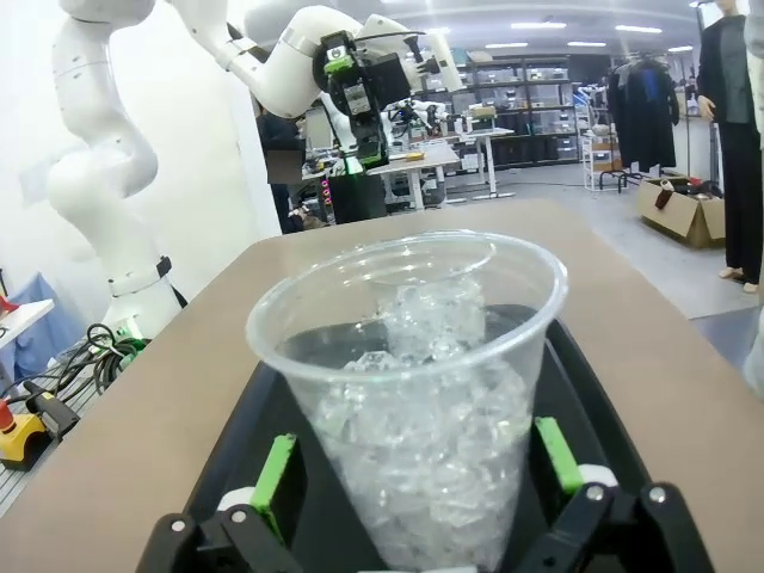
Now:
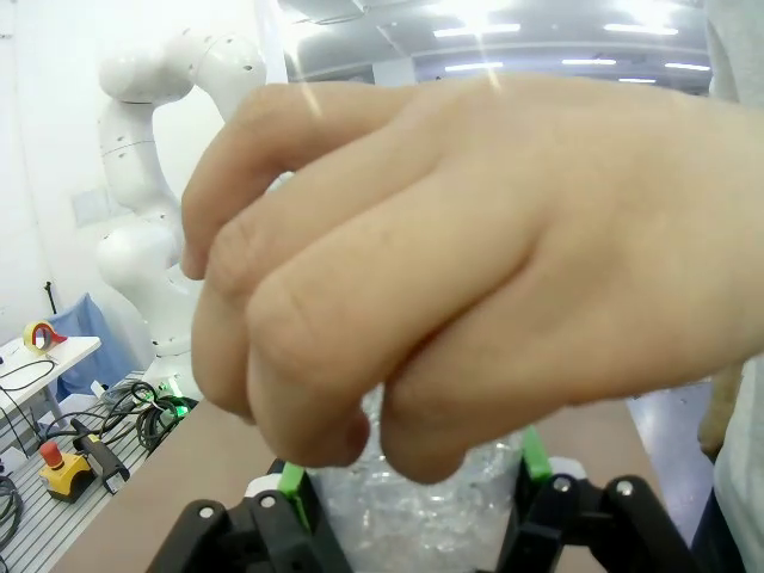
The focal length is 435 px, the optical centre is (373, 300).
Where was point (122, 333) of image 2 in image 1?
[73, 307]
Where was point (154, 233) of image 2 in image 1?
[109, 155]
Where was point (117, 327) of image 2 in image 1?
[68, 301]
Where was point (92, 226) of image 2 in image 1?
[41, 201]
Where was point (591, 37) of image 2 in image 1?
[542, 1]
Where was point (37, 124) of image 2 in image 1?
out of view
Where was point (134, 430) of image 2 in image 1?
[92, 383]
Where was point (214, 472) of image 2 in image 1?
[186, 389]
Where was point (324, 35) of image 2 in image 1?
[272, 4]
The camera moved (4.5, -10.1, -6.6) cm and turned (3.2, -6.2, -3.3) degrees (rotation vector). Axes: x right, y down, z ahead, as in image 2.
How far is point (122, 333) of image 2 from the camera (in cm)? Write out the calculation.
In image 1: (73, 307)
Lens distortion: too large to triangulate
Depth by eye ≈ 232.4 cm
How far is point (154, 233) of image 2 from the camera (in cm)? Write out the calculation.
In image 1: (109, 155)
Lens distortion: too large to triangulate
Depth by eye ≈ 72.1 cm
